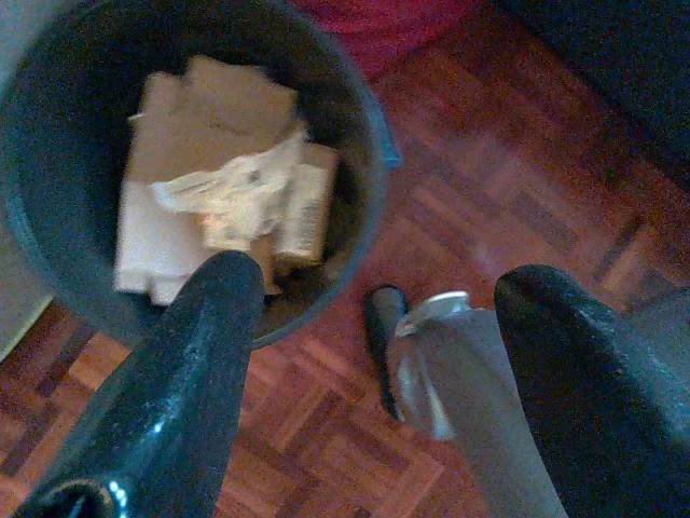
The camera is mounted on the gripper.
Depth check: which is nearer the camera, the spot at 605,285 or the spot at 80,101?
spot at 80,101
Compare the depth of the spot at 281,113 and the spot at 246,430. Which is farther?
spot at 246,430
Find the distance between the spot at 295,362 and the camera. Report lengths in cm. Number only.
65.4
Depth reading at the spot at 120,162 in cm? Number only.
45.7
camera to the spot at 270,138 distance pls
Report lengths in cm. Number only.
47.0
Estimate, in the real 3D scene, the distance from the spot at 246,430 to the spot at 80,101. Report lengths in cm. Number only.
48.3
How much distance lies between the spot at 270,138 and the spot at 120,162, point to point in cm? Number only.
15.7
